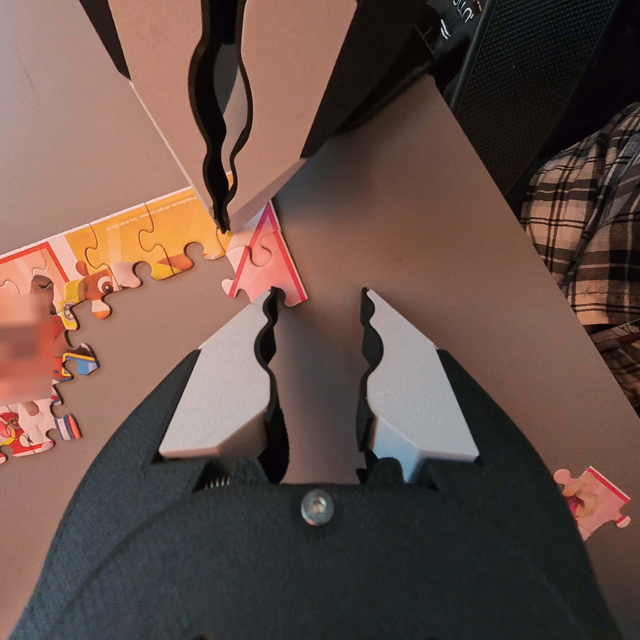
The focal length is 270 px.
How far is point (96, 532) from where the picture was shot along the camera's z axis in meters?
0.049

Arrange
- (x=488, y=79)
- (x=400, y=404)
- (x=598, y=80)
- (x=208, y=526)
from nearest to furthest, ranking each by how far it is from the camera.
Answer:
1. (x=208, y=526)
2. (x=400, y=404)
3. (x=488, y=79)
4. (x=598, y=80)

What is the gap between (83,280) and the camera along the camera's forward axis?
154 millimetres

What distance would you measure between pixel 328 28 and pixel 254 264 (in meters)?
0.102

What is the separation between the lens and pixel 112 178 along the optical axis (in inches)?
5.66

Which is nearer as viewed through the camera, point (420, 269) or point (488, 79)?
point (420, 269)

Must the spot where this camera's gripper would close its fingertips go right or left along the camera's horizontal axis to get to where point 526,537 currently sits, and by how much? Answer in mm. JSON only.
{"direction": "right", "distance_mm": 37}

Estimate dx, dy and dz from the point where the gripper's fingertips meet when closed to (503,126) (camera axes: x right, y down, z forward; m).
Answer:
(0.146, -0.139, 0.063)

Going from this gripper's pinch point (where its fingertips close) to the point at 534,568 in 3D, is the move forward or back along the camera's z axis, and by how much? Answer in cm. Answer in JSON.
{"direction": "back", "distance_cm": 10.9}

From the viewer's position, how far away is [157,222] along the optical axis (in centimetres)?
14.7

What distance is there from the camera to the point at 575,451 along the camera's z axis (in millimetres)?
168

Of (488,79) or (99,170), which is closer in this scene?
(99,170)

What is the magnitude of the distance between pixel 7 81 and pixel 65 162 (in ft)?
0.145

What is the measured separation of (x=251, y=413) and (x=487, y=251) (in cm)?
14.9

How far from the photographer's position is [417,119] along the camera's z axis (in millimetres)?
137

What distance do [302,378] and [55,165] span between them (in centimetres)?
17.7

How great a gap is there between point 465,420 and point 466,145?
0.462ft

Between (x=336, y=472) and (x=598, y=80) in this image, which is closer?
(x=336, y=472)

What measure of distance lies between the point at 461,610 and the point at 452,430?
34 millimetres

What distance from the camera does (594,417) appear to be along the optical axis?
16.4 cm

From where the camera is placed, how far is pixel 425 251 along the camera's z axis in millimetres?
149

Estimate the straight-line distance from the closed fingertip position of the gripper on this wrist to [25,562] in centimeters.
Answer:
28.1

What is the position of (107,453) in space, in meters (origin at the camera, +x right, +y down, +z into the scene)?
(-0.049, 0.031, 0.062)

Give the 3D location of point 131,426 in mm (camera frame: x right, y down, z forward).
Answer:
(-47, 27, 67)

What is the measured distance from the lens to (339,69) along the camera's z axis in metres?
0.073

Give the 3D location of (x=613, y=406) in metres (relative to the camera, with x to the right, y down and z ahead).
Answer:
(0.178, 0.053, 0.162)

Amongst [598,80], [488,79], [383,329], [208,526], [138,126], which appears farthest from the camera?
[598,80]
